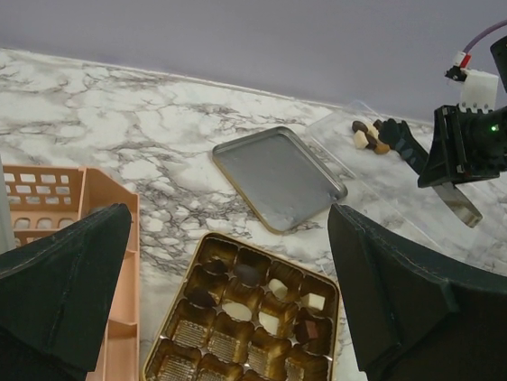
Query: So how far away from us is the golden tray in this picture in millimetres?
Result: 387 millimetres
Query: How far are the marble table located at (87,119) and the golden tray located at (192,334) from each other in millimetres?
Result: 375 millimetres
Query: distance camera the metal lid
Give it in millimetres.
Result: 603 millimetres
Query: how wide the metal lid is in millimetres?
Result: 188 millimetres
